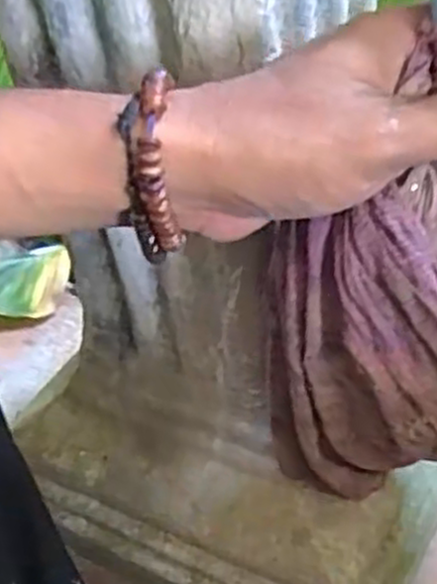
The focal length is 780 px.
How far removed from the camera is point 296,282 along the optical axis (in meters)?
0.324

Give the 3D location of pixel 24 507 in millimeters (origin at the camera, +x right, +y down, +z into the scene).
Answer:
(-98, 110, 395)

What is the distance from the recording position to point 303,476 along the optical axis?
0.451m

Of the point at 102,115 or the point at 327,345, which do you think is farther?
the point at 327,345

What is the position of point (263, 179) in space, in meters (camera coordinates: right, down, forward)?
(0.016, -0.037, 0.272)

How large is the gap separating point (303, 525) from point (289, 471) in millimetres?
33

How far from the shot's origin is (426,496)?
1.652 ft

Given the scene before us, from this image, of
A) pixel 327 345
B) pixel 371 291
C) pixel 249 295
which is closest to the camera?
pixel 371 291

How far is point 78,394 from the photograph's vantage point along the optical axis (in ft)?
1.757

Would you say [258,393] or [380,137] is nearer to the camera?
[380,137]

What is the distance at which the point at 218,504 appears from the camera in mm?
473

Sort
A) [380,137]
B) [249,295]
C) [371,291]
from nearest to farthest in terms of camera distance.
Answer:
[380,137]
[371,291]
[249,295]

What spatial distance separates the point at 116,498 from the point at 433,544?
22.1cm

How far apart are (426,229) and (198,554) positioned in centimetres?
28.4

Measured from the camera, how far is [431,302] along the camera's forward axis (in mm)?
293

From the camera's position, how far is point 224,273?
0.403 meters

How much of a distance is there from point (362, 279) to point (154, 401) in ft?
0.775

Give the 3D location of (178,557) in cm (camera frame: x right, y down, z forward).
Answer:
(-2.5, 17.0, 48.6)

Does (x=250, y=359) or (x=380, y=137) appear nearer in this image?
(x=380, y=137)

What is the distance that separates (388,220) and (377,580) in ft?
0.884

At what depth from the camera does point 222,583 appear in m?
0.470

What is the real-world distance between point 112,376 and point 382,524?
0.655 ft

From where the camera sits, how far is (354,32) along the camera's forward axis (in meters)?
0.283
